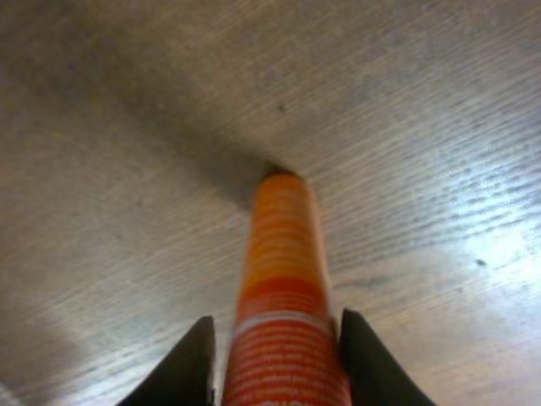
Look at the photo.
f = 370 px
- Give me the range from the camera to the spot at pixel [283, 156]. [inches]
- 6.2 in.
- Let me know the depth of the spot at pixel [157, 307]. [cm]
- 19.6 cm.
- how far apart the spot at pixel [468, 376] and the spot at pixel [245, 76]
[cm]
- 20.8 cm.
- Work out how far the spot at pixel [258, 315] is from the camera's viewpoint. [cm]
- 8.7 cm.
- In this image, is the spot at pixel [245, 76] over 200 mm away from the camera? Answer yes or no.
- No.
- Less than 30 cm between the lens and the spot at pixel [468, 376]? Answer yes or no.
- Yes.
